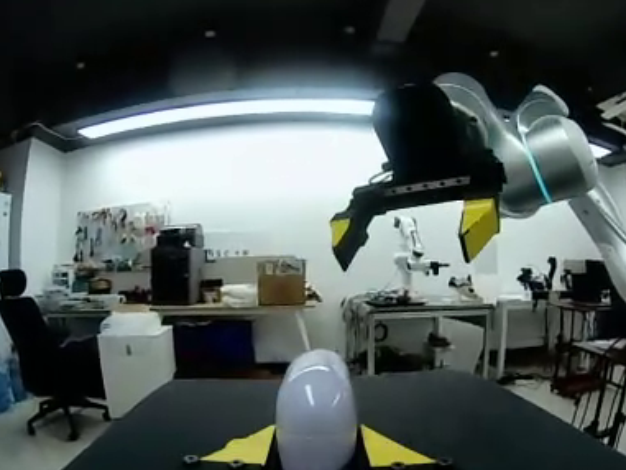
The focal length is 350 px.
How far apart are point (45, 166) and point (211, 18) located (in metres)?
2.322

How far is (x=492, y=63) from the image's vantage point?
2.942 m

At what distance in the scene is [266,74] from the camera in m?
3.183

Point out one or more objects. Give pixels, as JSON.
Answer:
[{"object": "case", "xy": [316, 403]}]

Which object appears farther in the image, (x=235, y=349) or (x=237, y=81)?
(x=237, y=81)

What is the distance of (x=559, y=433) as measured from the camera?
33.8cm

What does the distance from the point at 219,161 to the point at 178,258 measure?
44.77 inches

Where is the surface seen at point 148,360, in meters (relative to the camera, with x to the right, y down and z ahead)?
(-1.058, 0.757, 1.925)

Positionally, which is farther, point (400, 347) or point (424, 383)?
point (400, 347)

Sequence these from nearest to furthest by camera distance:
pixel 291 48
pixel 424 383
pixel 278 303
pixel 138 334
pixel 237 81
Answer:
pixel 424 383, pixel 138 334, pixel 278 303, pixel 291 48, pixel 237 81

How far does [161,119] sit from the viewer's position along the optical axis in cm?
285.7

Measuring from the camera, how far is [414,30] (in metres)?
2.741

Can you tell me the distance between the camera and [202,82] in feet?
10.259

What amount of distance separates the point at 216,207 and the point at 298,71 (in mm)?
1558

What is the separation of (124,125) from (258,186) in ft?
4.826

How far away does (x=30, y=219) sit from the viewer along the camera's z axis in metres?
2.704

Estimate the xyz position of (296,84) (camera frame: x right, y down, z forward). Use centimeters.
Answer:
(-17.0, -152.8, 327.2)

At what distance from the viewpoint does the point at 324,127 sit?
3.393 meters
